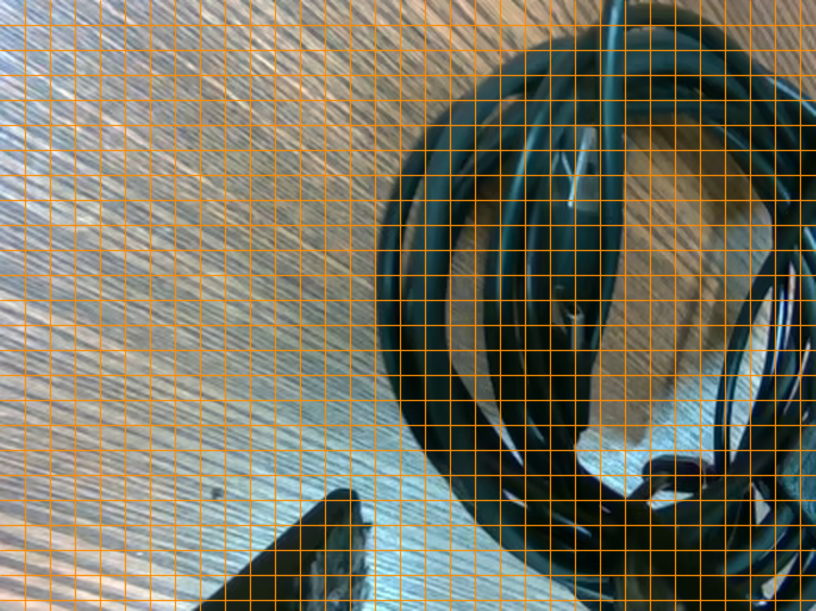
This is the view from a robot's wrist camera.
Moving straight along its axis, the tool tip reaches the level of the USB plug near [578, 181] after 0.046 m.
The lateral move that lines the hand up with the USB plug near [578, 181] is 0.016 m right.
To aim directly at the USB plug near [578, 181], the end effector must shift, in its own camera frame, up.
